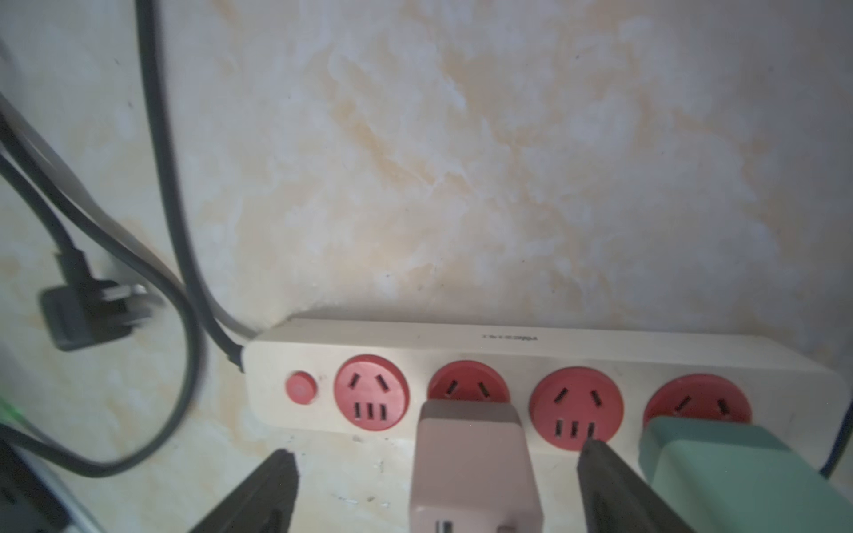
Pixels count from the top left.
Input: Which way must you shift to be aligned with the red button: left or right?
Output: left
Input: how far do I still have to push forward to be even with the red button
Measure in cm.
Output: 4.9 centimetres
